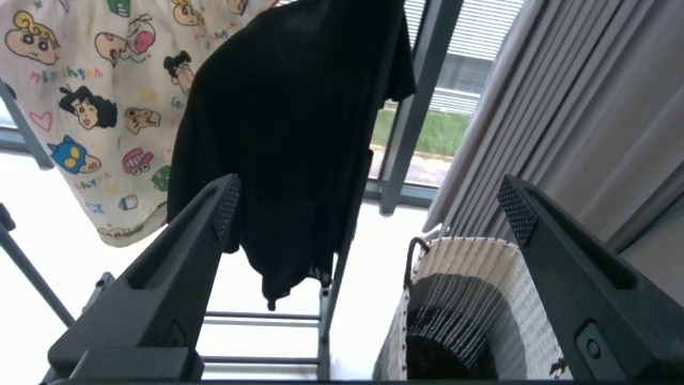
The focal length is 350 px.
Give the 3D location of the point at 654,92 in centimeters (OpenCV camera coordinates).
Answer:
(97.0, -30.5, 105.3)

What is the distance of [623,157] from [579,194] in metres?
0.20

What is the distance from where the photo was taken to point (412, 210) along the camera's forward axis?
1.78 meters

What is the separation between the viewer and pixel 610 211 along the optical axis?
1388mm

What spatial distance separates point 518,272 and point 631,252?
845mm

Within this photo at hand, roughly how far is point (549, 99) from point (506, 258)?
1.701 ft

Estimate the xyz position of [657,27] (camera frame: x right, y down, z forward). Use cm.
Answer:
(84.0, -43.4, 90.5)

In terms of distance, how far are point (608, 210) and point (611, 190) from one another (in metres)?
0.11

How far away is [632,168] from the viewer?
1.25 m

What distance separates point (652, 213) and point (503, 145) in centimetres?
68.2

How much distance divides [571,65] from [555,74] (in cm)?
4.4

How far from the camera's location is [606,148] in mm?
1202

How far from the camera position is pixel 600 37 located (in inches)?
37.09

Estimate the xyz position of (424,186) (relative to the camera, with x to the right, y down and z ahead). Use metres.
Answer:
(0.441, -0.026, 1.802)

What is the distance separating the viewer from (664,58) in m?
0.97

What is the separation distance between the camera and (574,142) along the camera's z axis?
1186 millimetres

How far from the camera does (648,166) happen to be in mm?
1231

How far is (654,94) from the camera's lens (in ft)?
3.47
